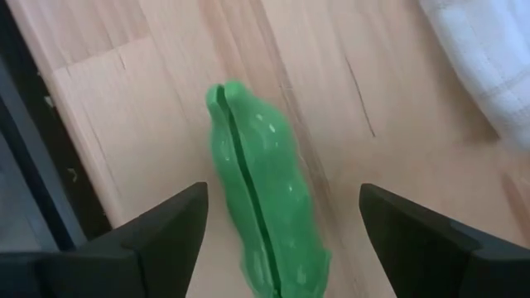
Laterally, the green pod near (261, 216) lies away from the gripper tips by one centimetre left.
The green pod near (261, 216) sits nine centimetres from the camera.
